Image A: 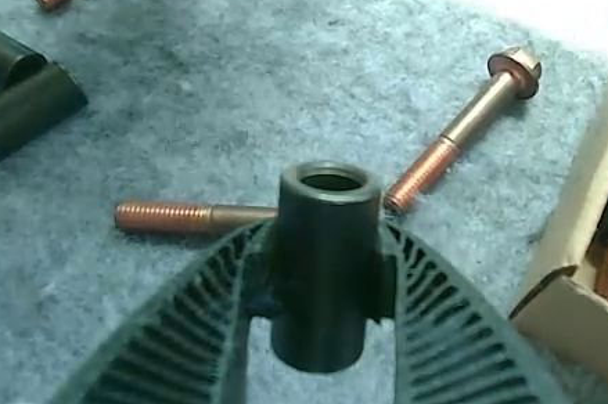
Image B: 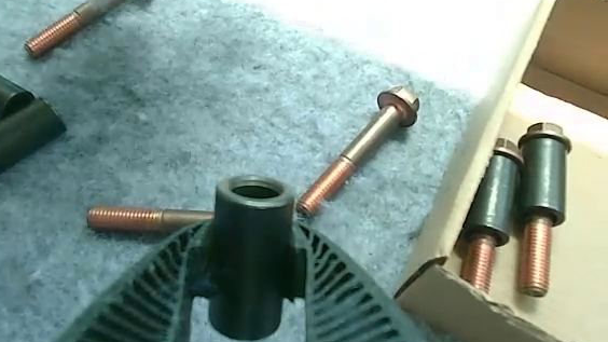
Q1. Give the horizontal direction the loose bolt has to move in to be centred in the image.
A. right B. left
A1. A

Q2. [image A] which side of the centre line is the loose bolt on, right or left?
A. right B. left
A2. B

